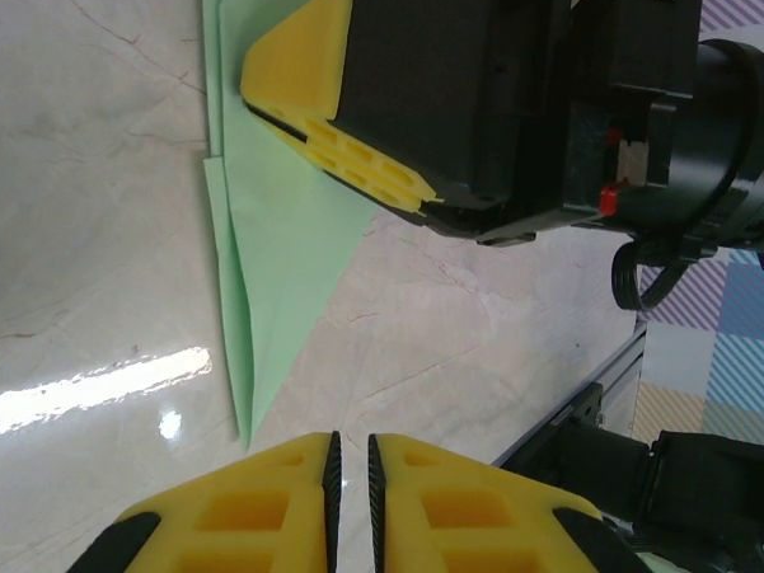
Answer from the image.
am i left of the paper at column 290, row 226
No.
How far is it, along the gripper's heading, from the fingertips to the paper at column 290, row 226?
9.4 centimeters.
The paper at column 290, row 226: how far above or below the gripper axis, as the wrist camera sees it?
1.0 centimeters up.
